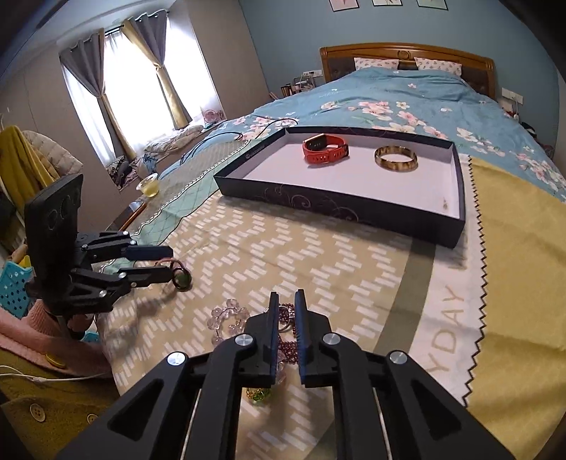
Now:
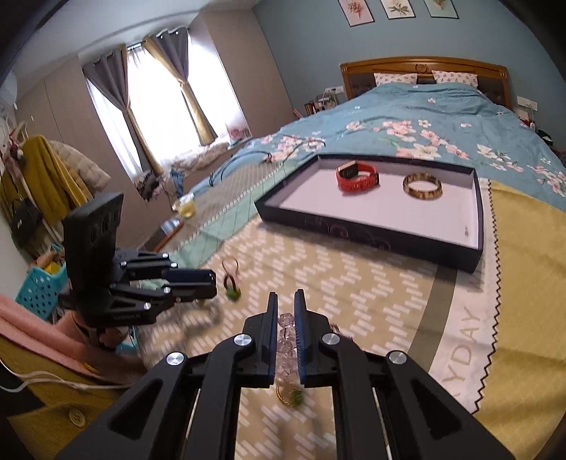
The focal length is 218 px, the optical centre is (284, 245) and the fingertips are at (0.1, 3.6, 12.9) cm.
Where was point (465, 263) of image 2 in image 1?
[444, 237]
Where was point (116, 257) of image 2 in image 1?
[78, 240]
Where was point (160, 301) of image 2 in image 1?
[116, 287]
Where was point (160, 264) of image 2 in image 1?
[120, 243]
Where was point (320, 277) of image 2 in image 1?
[278, 251]
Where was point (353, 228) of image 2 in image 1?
[316, 197]
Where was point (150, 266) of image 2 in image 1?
[110, 246]
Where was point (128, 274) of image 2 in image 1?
[89, 256]
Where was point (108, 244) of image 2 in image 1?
[68, 228]
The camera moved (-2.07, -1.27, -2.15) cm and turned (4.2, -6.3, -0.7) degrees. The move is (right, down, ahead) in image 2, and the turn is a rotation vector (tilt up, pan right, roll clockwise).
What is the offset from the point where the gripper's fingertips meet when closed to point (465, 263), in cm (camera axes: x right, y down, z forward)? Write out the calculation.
Same point in image 1: (444, 237)
Lens distortion: too large to triangulate
Estimated depth ≈ 15.1 cm
Right of the camera ≈ 16.9 cm
Down from the camera ≈ 1.7 cm
Offset = (right, down, depth) - fingertips = (16.9, 1.7, 15.1) - (0.1, 3.6, 12.9) = (16.8, -1.9, 2.2) cm
Between the fingers? no
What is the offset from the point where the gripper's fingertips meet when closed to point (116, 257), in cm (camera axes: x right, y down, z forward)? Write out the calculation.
Same point in image 1: (78, 240)
Lens distortion: too large to triangulate
Estimated depth ≈ 20.5 cm
Right of the camera ≈ -20.3 cm
Down from the camera ≈ 1.4 cm
Offset = (right, down, depth) - fingertips = (-20.3, 1.4, 20.5) - (0.1, 3.6, 12.9) = (-20.4, -2.2, 7.6) cm
Between the fingers? no
